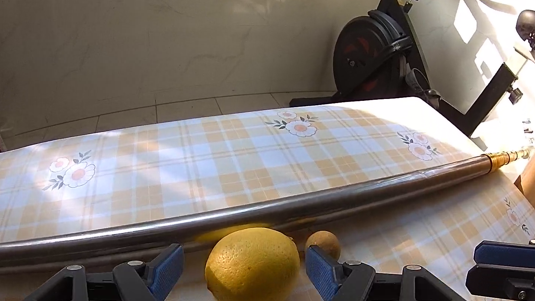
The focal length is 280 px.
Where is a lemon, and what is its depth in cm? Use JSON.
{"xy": [252, 270], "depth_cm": 14.9}
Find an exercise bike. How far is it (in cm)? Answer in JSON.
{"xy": [379, 55], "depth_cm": 92.5}
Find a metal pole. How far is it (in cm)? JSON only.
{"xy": [107, 237], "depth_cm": 18.1}
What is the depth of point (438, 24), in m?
0.848
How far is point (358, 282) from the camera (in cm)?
8.6
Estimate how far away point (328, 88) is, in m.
1.490
